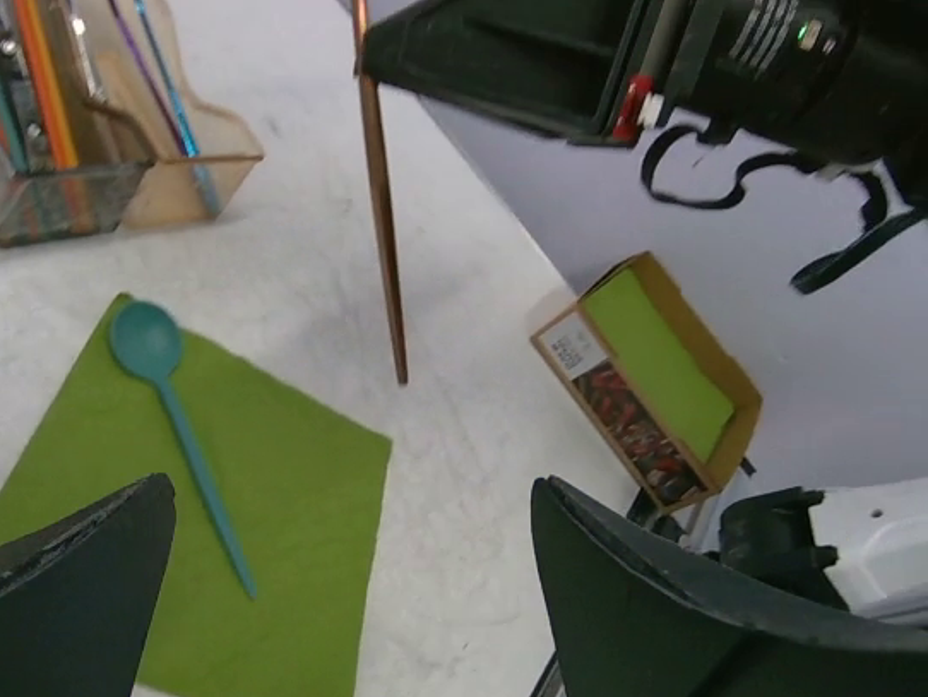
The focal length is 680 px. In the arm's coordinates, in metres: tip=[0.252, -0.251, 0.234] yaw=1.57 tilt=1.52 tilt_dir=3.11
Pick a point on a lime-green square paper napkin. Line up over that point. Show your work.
Lime-green square paper napkin: at (298, 471)
Going straight down, the gripper lands at: (91, 685)
Offset right in the picture ≈ 0.089 m
Offset up in the picture ≈ 0.138 m
Picture right, in the arm's axes = (cos(yaw), sin(yaw)) = (cos(1.57), sin(1.57)) = (0.001, 1.000)
Picture up, in the arm's axes = (-sin(yaw), cos(yaw)) = (-1.000, 0.001)
Move = offset right × picture right + offset up × picture up = 0.089 × (0.001, 1.000) + 0.138 × (-1.000, 0.001) = (-0.138, 0.089) m
Goal = tip + move = (0.252, -0.251) + (-0.138, 0.089) = (0.114, -0.162) m
Distance to move = √((-0.138)² + 0.089²) = 0.164 m
Lined up before the move (within 0.02 m)? 0.164 ≥ 0.02, so no
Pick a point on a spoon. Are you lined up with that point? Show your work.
Spoon: at (146, 336)
Going straight down, the gripper lands at: (91, 685)
Offset right in the picture ≈ -0.021 m (measured in the arm's xy plane; from this camera angle, the point appears right of the landing spot)
Offset up in the picture ≈ 0.184 m
Picture right, in the arm's axes = (cos(yaw), sin(yaw)) = (cos(1.57), sin(1.57)) = (0.001, 1.000)
Picture up, in the arm's axes = (-sin(yaw), cos(yaw)) = (-1.000, 0.001)
Move = offset right × picture right + offset up × picture up = -0.021 × (0.001, 1.000) + 0.184 × (-1.000, 0.001) = (-0.184, -0.021) m
Goal = tip + move = (0.252, -0.251) + (-0.184, -0.021) = (0.068, -0.272) m
Distance to move = √((-0.184)² + (-0.021)²) = 0.185 m
Lined up (within 0.02 m)? 0.185 ≥ 0.02, so no
